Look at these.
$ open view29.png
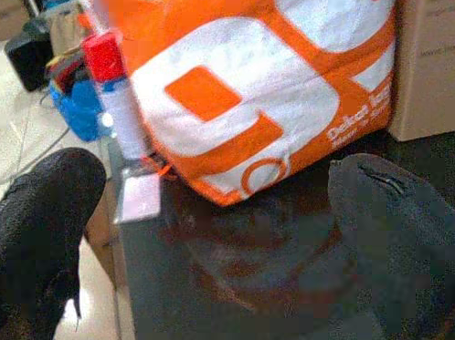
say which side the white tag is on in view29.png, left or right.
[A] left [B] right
A
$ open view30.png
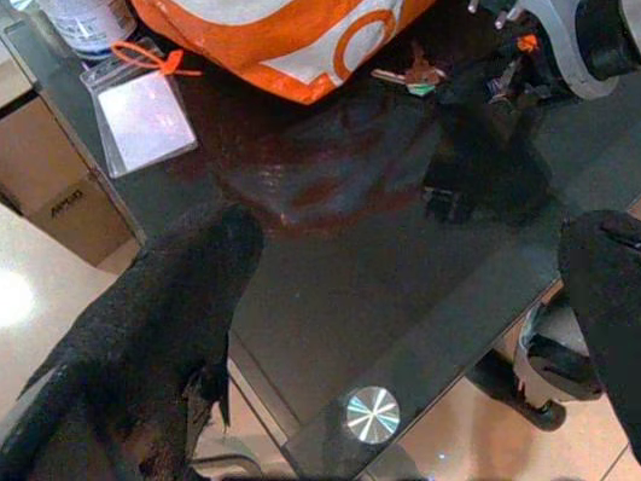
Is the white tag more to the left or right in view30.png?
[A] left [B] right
A
